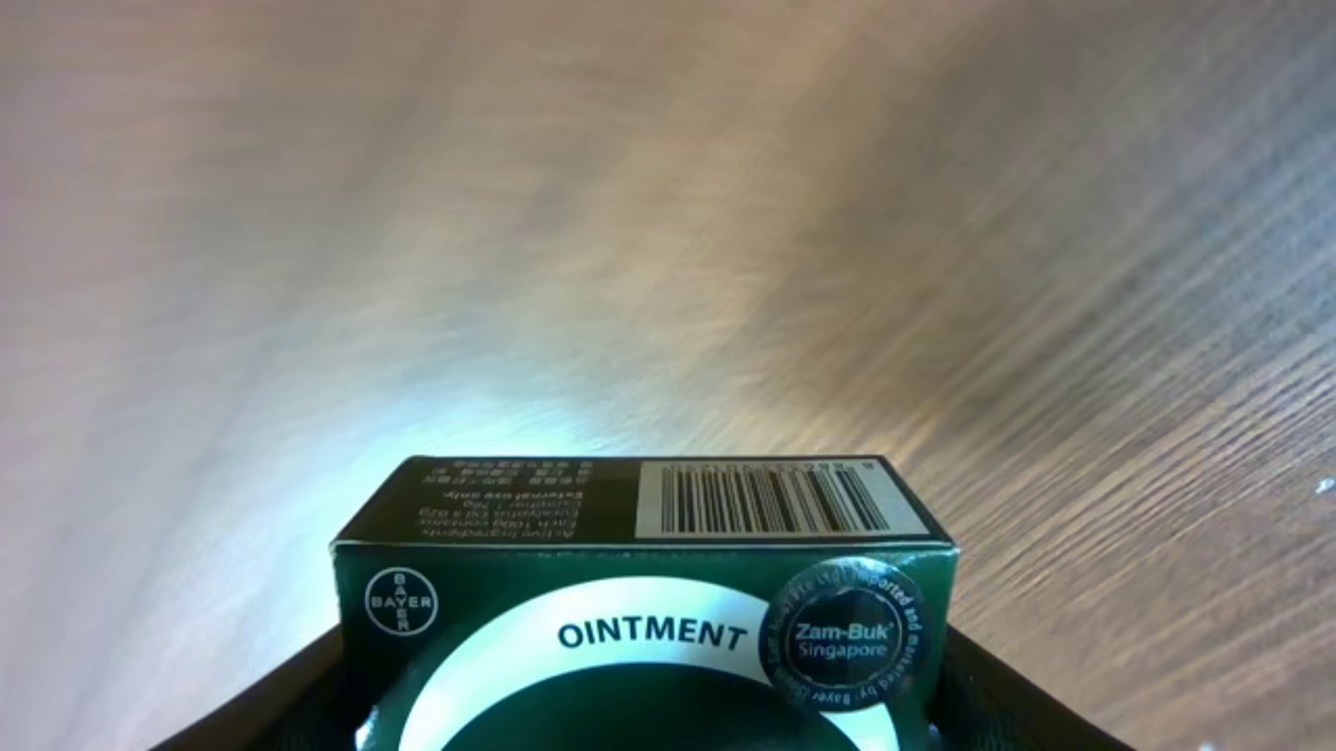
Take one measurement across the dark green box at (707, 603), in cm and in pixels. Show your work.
Real span: about 5.9 cm
Edges: (341, 603), (946, 603)
Span in pixels = 946 - 341 = 605 px
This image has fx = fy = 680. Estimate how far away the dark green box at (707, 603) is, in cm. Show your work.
Distance = focal length * real span / span in pixels = 680 * 5.9 / 605 = 6.6 cm
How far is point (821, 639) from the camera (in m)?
0.064
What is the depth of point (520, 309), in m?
0.178
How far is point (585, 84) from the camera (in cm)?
15.9
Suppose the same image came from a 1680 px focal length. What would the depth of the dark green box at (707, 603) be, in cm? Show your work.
Distance = focal length * real span / span in pixels = 1680 * 5.9 / 605 = 16.4 cm
